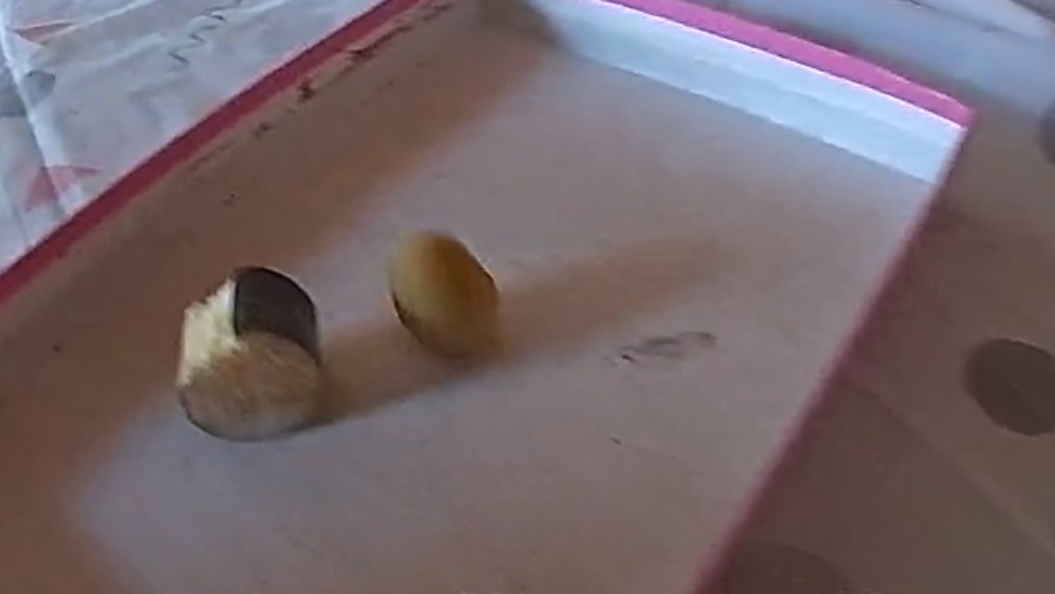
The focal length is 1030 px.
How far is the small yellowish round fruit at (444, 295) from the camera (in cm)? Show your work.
Actual size ≈ 3.7 cm
Endpoints: (399, 245), (494, 352)
Size in pixels = √((494 - 399)² + (352 - 245)²) = 143 px
Distance from the camera = focal length × actual size / size in pixels = 1030 × 3.7 / 143 = 26.7 cm
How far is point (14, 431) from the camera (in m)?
0.227
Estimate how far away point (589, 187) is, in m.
0.300
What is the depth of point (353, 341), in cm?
25.4
